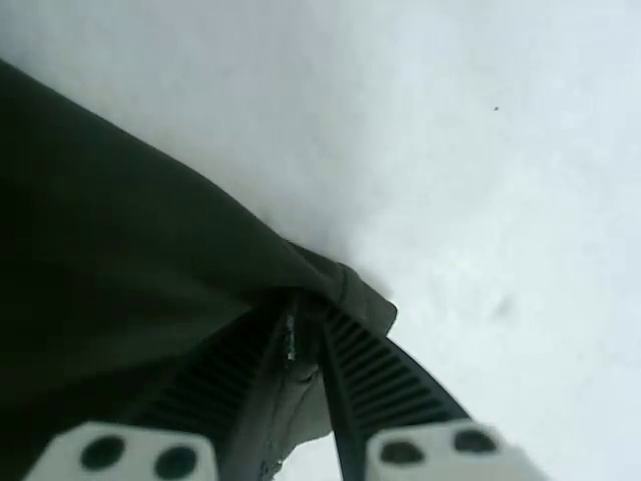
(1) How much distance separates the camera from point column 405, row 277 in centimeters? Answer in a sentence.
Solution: It's 13.4 centimeters away.
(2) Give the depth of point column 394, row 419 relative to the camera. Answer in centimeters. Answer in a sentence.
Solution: I'd estimate 8.6 centimeters.
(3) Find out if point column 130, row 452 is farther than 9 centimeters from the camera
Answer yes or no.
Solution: no
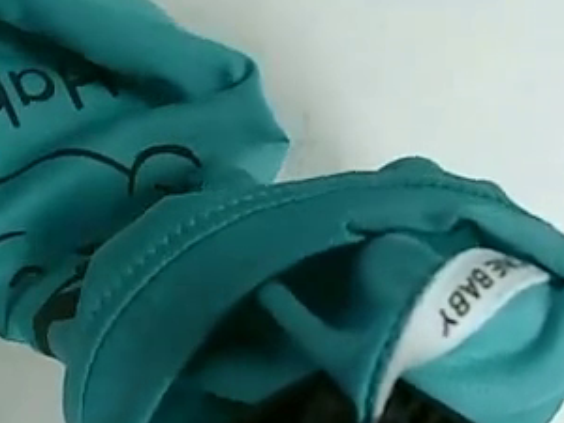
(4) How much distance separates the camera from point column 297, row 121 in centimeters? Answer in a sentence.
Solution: It's 33.3 centimeters away.
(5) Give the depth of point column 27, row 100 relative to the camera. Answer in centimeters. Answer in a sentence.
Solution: I'd estimate 30.0 centimeters.
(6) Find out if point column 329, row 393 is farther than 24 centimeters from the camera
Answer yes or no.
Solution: no
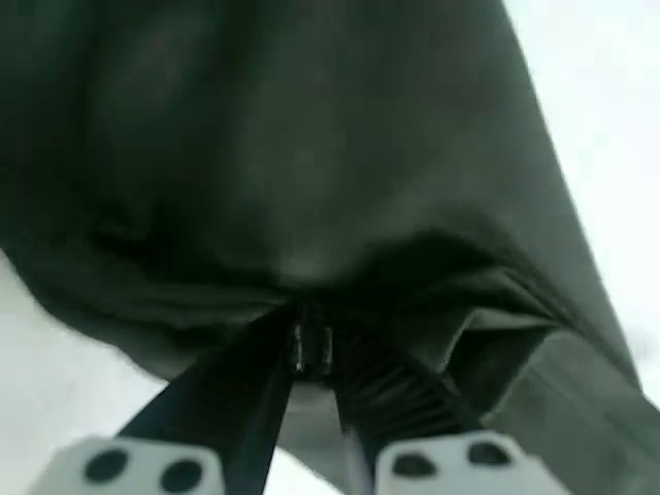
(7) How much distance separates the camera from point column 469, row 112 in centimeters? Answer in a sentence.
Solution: It's 13.4 centimeters away.
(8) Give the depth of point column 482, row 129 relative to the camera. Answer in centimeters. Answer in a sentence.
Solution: I'd estimate 13.5 centimeters.
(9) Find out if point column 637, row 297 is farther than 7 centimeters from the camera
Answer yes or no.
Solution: yes
